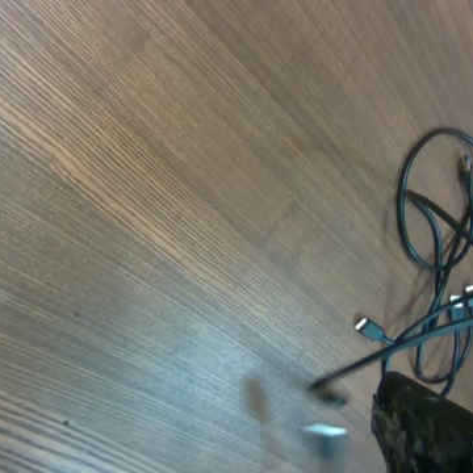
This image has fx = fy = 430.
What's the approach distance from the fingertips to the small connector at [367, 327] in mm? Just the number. 260
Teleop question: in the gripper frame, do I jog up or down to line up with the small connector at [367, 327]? down
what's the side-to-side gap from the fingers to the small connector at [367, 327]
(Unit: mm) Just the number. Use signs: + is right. 184
